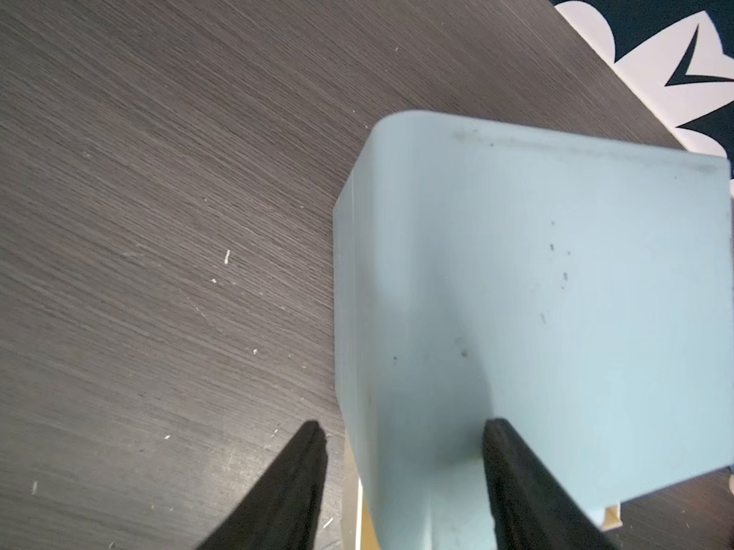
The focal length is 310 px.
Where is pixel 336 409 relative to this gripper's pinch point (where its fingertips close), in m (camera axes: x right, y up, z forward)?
(-0.033, -0.052, 0.154)

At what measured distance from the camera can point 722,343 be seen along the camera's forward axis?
0.122 metres

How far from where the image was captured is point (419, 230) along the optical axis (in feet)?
0.300

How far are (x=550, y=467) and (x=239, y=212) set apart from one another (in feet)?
0.759

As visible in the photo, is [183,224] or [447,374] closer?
[447,374]

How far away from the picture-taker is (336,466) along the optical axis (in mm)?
251

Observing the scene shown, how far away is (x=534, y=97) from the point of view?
30.2 cm

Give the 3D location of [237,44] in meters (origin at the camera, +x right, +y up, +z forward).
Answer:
(-0.096, 0.163, 0.238)

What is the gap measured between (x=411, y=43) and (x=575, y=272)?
260 millimetres

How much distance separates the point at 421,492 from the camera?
0.091 metres

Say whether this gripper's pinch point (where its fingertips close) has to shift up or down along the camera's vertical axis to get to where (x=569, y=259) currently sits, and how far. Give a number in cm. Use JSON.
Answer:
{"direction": "up", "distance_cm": 5.3}

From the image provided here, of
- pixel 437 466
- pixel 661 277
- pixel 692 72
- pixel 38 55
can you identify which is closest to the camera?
pixel 437 466

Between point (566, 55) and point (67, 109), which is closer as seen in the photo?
point (67, 109)

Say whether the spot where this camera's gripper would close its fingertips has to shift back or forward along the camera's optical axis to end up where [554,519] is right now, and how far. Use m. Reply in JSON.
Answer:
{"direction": "back", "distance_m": 0.040}

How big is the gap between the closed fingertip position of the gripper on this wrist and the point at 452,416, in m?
0.018

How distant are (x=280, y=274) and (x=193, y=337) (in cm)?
7.0

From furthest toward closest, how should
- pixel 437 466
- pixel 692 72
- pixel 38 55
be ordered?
pixel 692 72 > pixel 38 55 > pixel 437 466

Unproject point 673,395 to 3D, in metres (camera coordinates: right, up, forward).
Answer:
(0.125, -0.046, 0.114)

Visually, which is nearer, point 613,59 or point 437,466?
point 437,466

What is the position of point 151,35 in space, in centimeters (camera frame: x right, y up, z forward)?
(-14.9, 15.7, 22.6)

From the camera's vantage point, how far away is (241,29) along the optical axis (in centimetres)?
23.8

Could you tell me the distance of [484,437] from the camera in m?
0.093

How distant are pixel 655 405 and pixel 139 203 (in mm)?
304

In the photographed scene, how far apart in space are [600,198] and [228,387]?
24.8cm

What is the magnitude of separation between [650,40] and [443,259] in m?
0.435

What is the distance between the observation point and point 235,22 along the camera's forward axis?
23.7 centimetres

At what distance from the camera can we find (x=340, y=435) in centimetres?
25.1
